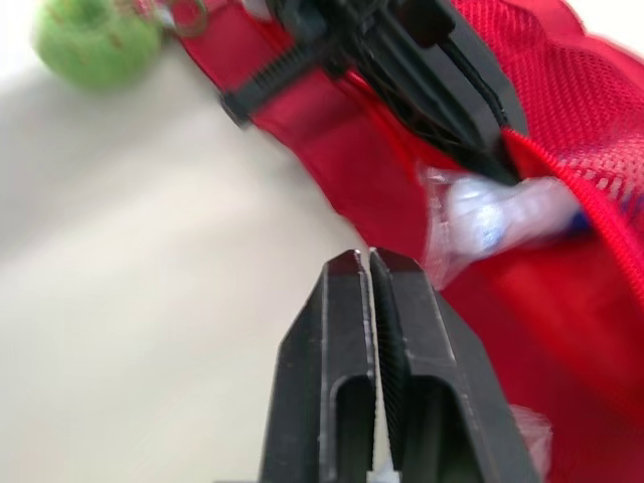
- What is the depth value of point 628,153? Measure in metres.
- 0.141 m
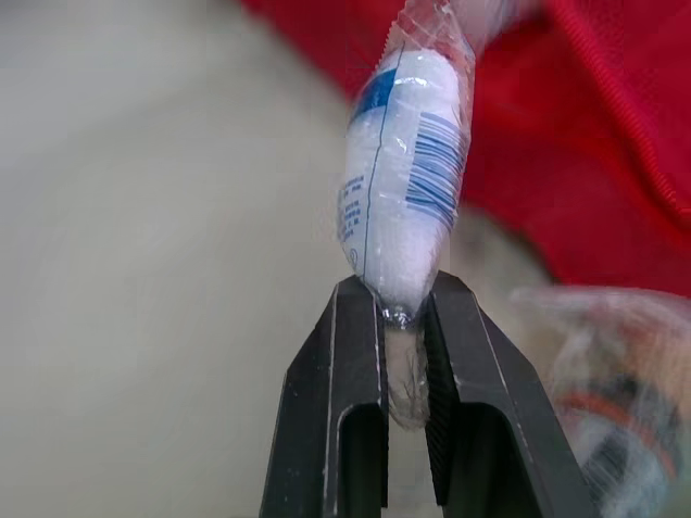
- What is the depth value of point 537,401? Measure in metres.
- 0.060 m
